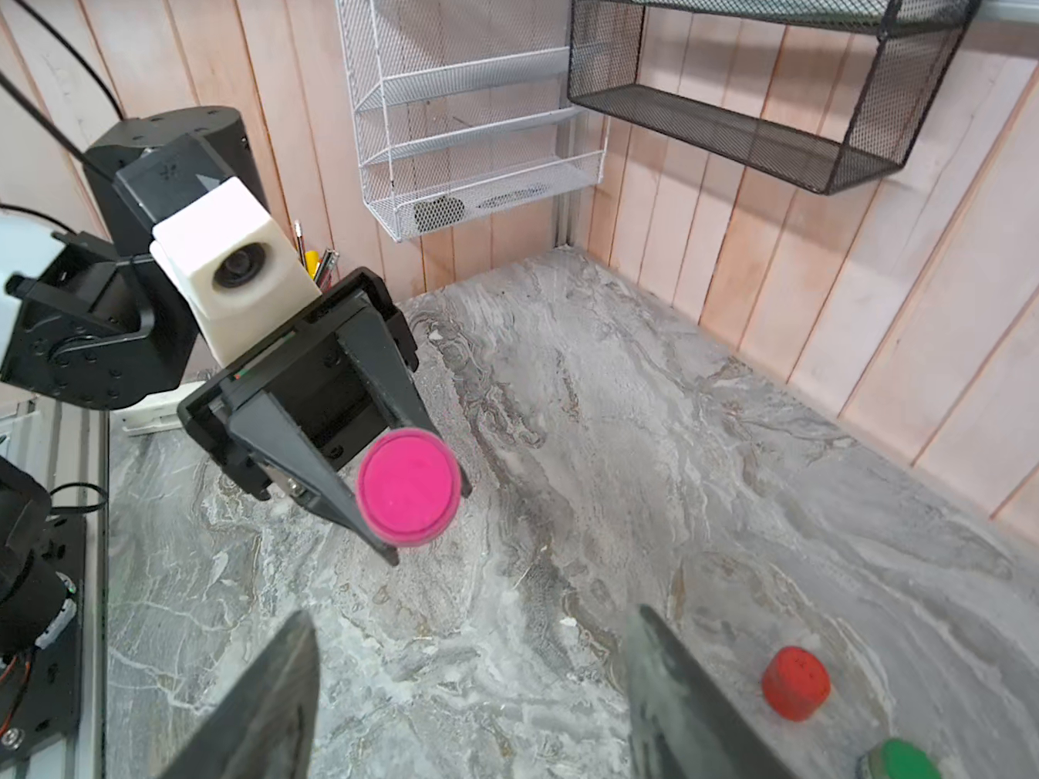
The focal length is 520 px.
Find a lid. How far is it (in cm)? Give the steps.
Position in the image: (410, 470)
Edge pixels: (357, 487), (460, 487)
Apparent size = 460 - 357 = 103 px
Physical size ≈ 3.2 cm
Depth = focal length * physical size / apparent size = 520 * 3.2 / 103 = 16.2 cm
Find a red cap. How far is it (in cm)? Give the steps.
Position in the image: (796, 679)
Edge pixels: (772, 707), (817, 659)
Apparent size = sqrt((817 - 772)^2 + (707 - 659)^2) = 66 px
Physical size ≈ 4.4 cm
Depth = focal length * physical size / apparent size = 520 * 4.4 / 66 = 34.7 cm
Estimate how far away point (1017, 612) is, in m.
0.407
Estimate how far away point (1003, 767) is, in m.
0.336
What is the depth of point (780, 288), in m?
0.621
